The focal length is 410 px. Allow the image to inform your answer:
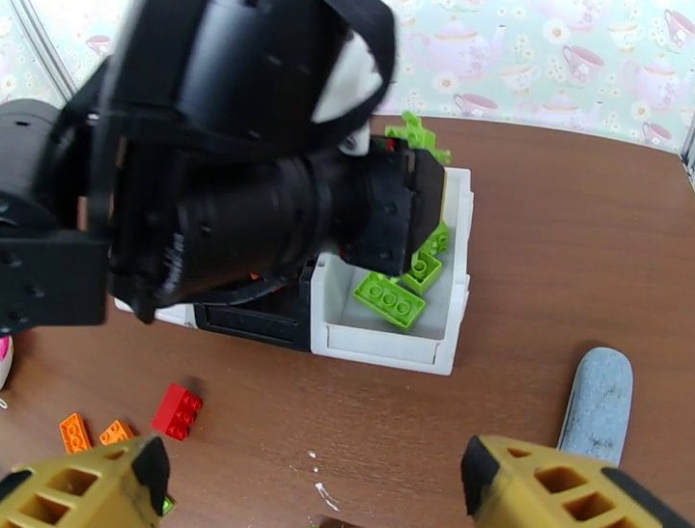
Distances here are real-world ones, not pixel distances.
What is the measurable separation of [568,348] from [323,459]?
0.790ft

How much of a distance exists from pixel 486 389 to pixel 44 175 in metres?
0.34

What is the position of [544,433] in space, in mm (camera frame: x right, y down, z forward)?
(169, 143, 288)

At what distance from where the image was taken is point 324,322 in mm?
330

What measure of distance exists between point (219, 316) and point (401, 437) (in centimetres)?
19.7

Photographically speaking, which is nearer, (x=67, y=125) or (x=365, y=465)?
(x=67, y=125)

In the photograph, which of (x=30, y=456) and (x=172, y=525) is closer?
(x=172, y=525)

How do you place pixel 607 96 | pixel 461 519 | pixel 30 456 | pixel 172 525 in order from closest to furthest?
pixel 461 519 → pixel 172 525 → pixel 30 456 → pixel 607 96

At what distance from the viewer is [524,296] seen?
1.201ft

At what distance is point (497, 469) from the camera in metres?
0.07

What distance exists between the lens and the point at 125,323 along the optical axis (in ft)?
1.40

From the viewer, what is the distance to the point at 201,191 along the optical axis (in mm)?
119

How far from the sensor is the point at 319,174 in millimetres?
163

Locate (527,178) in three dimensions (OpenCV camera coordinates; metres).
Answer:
(0.221, -0.104, 0.451)

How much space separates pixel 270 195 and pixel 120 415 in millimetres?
356

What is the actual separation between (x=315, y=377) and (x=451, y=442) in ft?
0.45

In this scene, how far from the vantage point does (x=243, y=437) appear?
13.10 inches

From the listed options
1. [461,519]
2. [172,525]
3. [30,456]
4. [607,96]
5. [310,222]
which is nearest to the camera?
[310,222]

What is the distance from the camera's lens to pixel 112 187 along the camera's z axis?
3.76 inches

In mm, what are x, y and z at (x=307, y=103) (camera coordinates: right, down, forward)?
(-11, -47, 112)

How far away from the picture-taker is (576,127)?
51.4 cm

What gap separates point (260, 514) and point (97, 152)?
1.033 ft

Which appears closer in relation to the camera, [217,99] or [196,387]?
[217,99]
